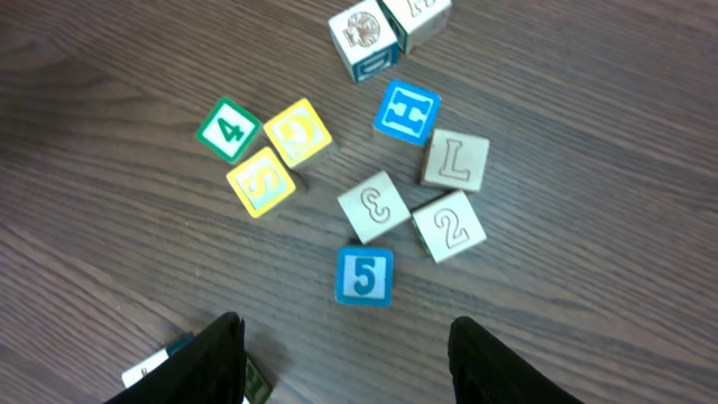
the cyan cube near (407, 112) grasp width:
3.0 centimetres.
